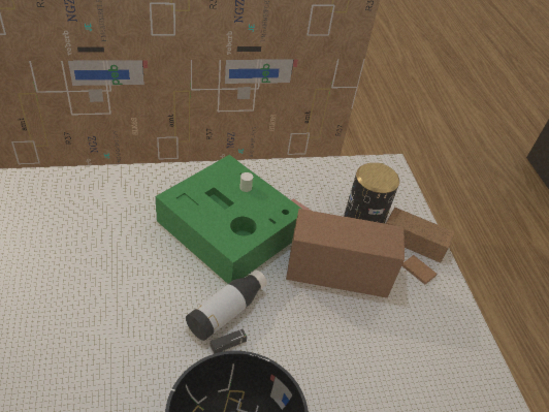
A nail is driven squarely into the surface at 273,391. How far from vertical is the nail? Around 67 deg
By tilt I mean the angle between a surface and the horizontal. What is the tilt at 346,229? Around 0 deg
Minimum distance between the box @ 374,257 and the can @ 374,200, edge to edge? Around 0.06 m
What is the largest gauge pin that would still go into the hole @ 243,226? Around 0.04 m
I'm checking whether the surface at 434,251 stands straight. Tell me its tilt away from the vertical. Around 0 deg
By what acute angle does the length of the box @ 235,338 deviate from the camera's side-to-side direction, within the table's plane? Around 28 deg
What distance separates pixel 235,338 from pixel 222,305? Around 0.05 m
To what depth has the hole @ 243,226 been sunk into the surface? Around 0.03 m
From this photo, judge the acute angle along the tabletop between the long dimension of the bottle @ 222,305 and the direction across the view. Around 47 deg
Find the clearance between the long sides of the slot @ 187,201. Around 0.02 m
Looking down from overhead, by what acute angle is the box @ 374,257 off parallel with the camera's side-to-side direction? Around 8 deg
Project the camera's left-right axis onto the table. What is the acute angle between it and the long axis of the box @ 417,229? Around 27 deg
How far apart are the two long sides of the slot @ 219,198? Around 0.02 m
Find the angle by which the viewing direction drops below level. Around 44 deg
